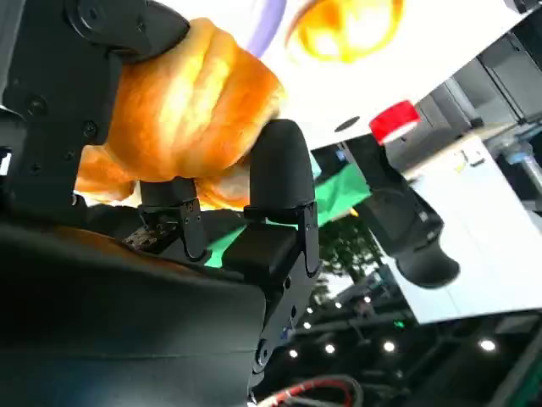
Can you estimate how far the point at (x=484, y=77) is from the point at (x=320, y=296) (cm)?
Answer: 348.4 cm
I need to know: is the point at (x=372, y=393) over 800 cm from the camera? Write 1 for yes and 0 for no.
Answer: 0
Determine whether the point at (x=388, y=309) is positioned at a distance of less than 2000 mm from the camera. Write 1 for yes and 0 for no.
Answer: 0
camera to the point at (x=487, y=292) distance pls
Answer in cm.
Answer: 215.0 cm
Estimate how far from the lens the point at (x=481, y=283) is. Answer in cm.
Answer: 216.1 cm
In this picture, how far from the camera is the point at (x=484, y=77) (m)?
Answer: 2.084 m
